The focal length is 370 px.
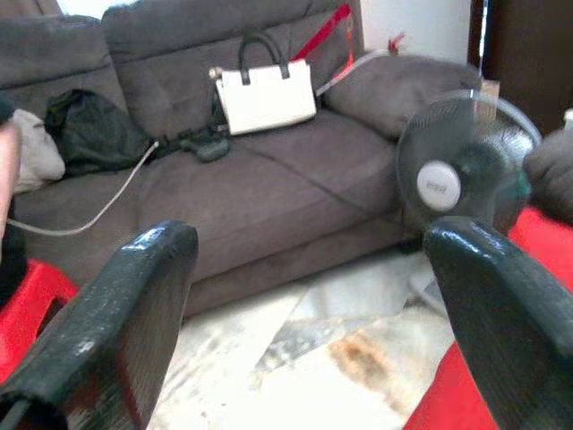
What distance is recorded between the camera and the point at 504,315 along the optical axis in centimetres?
6.8

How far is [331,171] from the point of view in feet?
2.99

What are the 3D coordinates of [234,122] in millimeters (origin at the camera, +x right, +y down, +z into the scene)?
(-159, -284, 1107)

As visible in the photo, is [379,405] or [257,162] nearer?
[379,405]

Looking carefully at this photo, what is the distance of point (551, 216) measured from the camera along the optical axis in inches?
20.17

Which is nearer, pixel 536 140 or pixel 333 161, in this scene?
pixel 536 140

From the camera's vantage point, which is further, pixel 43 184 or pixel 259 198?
pixel 43 184

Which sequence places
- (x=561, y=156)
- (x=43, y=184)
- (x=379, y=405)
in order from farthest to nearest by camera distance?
(x=43, y=184) → (x=379, y=405) → (x=561, y=156)

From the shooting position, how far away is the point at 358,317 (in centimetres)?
100.9

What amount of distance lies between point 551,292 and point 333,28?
1.30 m

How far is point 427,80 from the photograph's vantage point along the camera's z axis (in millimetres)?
910

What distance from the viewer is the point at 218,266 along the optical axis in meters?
0.93

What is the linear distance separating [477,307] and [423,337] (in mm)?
949

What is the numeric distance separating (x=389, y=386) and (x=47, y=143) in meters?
1.13

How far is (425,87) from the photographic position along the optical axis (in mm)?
900

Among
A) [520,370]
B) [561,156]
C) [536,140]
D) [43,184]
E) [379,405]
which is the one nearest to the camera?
[520,370]

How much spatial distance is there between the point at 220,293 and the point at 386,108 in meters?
0.67

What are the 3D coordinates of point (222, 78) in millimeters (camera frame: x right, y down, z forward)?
(-193, -416, 1098)

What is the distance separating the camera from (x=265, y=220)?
896 mm

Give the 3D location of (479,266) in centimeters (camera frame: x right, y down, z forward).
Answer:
(4.1, 1.1, 7.6)

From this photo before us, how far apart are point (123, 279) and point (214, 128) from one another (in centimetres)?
113.5

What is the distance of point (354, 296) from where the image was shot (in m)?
1.07

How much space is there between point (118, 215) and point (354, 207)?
1.949 feet
